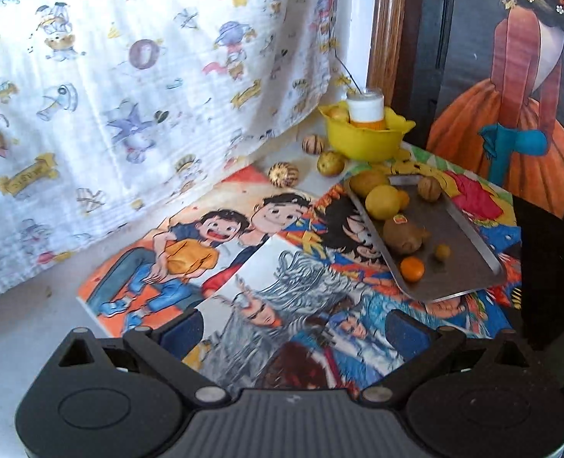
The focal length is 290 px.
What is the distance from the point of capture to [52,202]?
8.73 inches

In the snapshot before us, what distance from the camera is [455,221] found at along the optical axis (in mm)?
450

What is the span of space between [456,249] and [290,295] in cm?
28.2

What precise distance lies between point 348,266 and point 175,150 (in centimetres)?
26.7

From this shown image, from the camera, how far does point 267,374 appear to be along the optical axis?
24.4 centimetres

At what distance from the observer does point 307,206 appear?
47.5 centimetres

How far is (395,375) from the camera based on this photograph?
0.203 ft

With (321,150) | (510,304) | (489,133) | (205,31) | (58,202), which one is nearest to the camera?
(58,202)

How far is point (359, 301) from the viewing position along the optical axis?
32.3 cm

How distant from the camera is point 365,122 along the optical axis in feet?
1.839

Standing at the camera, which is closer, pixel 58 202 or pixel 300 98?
pixel 58 202

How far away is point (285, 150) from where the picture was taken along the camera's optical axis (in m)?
0.618

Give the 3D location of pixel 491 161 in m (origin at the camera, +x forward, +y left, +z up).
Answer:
(0.746, -0.693, 0.237)

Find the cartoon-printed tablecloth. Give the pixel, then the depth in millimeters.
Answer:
(223, 253), 383 millimeters

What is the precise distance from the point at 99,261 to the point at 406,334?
1.250 ft

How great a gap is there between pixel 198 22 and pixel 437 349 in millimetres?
365

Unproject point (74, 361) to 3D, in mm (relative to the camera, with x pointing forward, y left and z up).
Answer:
(66, 67, -41)

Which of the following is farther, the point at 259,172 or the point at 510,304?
the point at 259,172
